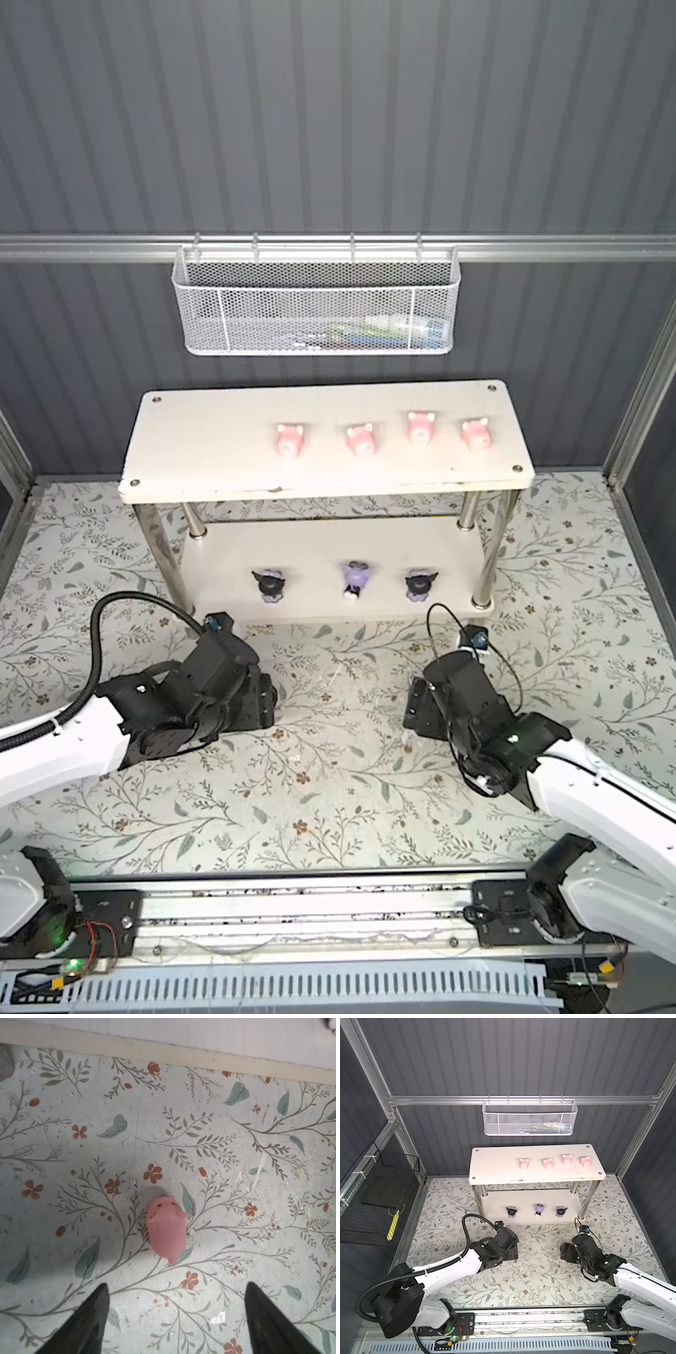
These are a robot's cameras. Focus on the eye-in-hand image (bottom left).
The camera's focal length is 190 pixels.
How far must you still advance to be level with the pink pig near <166, 1230>? Answer in a sentence. Answer: I'd say 5.2cm.
How far should the hand move laterally to line up with the pink pig near <166, 1230>? Tell me briefly. Answer: 0.6cm left, approximately.
